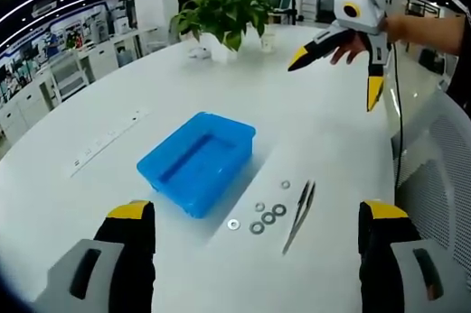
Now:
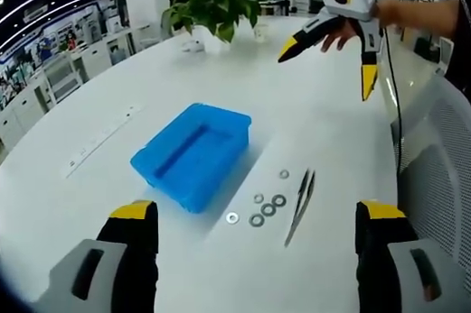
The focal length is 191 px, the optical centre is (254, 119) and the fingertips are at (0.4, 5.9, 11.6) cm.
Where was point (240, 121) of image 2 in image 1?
[244, 131]
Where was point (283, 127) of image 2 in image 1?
[286, 138]
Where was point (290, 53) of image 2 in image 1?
[300, 63]
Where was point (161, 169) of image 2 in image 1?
[166, 174]
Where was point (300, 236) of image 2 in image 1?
[299, 244]
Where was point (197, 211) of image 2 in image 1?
[199, 216]
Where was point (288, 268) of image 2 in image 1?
[286, 274]
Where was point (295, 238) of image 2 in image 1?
[293, 246]
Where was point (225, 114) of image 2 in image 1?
[230, 123]
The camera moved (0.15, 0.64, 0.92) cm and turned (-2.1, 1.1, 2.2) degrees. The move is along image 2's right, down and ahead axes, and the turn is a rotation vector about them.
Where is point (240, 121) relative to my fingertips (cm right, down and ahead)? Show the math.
Match in image 1: (244, 131)
Lens distortion: small
Corrected for the turn = (244, 131) rotated by (2.1, -1.1, -2.2) degrees = (241, 124)
Parallax in y = 124 - 121 = 3 px, too small to triangulate
Estimated depth ≈ 30.8 cm
Right of the camera = (x - centre x) · depth / focal length = (240 - 254) · 30.8 / 191 = -2.3 cm
Down from the camera = (y - centre y) · depth / focal length = (121 - 119) · 30.8 / 191 = 0.3 cm
Offset = (right, down, depth) - fingertips = (-2.3, 0.3, 30.8) - (0.4, 5.9, 11.6) = (-2.7, -5.6, 19.2) cm
Is that point where the fingertips would close? no
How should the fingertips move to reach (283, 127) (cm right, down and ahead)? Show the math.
Match in image 1: (286, 138)
Lens distortion: small
Corrected for the turn = (286, 138) rotated by (2.1, -1.1, -2.2) degrees = (283, 130)
Parallax in y = 130 - 127 = 3 px, too small to triangulate
Estimated depth ≈ 35.9 cm
Right of the camera = (x - centre x) · depth / focal length = (283 - 254) · 35.9 / 191 = 5.5 cm
Down from the camera = (y - centre y) · depth / focal length = (127 - 119) · 35.9 / 191 = 1.5 cm
Offset = (right, down, depth) - fingertips = (5.5, 1.5, 35.9) - (0.4, 5.9, 11.6) = (5.1, -4.4, 24.3) cm
Is that point where the fingertips would close? no
